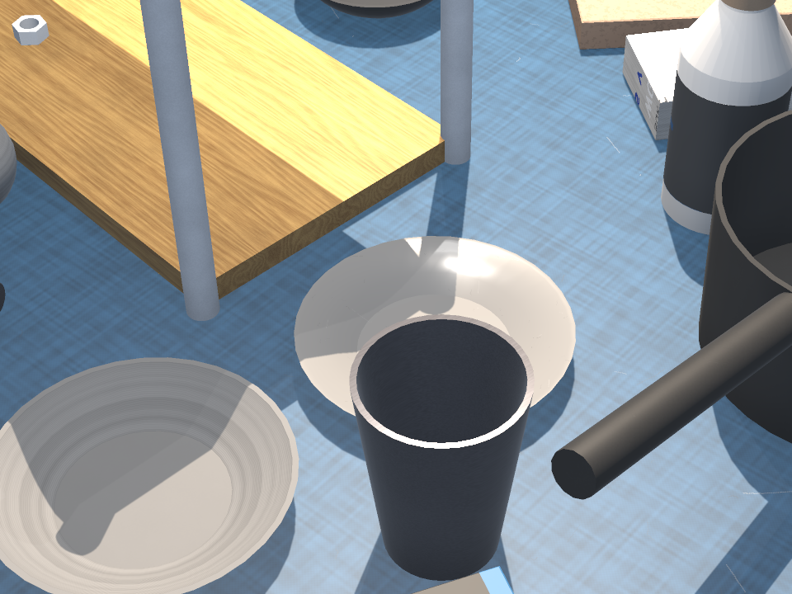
Query: What's the depth to the cup at 441,403?
Result: Roughly 28.6 inches.
Query: What's the as-the-crow-flies distance from the plate at 143,478 to the nut at 30,30?
Result: Roughly 14.6 inches.
Query: I'm checking: the plate at 143,478 further than 40 inches from the camera? Write 1 for yes and 0 for no.
Result: 0
Query: Determine the distance from the cup at 441,403 to the surface at 110,568.
Result: Roughly 6.6 inches.
Query: Order the surface at 530,342 and the surface at 572,134 by distance to the camera: which is closest?
Result: The surface at 530,342.
Query: From where the camera sits, does the surface at 587,404 lie nearer than the surface at 600,32? Write 1 for yes and 0 for no.
Result: 1
Query: The nut at 30,30 is how far from the camera?
Result: Roughly 39.7 inches.
Query: Does the surface at 110,568 appear closer to the camera than the surface at 44,24 in this picture? Write 1 for yes and 0 for no.
Result: 1
